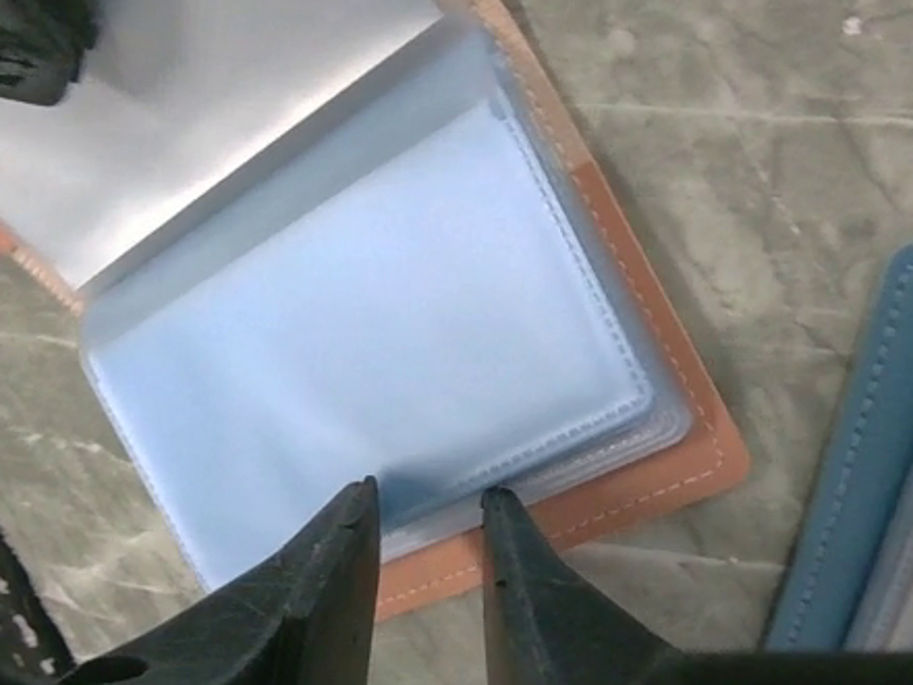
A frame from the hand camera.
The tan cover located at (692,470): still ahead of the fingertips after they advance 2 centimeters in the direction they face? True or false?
false
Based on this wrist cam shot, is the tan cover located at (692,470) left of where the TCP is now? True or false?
false
